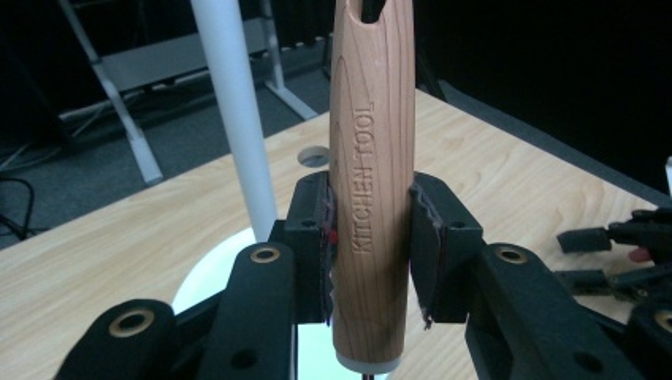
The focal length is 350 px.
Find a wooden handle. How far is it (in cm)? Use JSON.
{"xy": [371, 122], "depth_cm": 9.0}
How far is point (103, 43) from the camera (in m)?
1.385
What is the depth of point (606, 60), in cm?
105.9
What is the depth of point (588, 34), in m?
1.060
